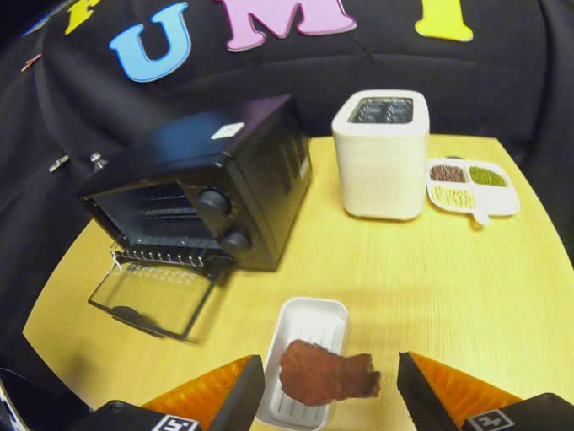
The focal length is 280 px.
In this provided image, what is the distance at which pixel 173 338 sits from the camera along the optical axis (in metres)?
0.314

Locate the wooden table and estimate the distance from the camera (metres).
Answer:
(453, 296), 0.263 metres

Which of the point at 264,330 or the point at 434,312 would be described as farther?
the point at 264,330

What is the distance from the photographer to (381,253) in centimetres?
34.5

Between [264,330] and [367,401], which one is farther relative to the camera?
[264,330]

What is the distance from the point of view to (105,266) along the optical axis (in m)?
0.514

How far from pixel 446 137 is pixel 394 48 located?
29.9 centimetres

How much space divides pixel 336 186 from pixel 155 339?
41.8 cm

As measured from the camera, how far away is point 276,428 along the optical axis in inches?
7.73

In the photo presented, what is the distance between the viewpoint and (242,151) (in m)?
0.289

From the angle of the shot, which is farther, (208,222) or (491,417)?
(208,222)

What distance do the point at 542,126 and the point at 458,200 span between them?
607mm

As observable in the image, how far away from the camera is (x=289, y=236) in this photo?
0.420 m

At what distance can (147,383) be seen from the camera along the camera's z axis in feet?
0.898

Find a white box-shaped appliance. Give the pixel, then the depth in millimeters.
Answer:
[380,154], 310 millimeters

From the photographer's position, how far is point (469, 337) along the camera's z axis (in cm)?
21.7

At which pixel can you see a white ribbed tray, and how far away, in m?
(306, 330), 0.264 m

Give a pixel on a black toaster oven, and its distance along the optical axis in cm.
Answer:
(201,186), 28.1 cm

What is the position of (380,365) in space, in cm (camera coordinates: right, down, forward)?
(9.0, 17.2, 22.7)

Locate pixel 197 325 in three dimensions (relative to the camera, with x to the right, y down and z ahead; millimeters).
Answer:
(-126, 164, 333)

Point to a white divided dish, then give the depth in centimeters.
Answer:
(472, 186), 37.5 centimeters

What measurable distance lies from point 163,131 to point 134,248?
0.240 meters
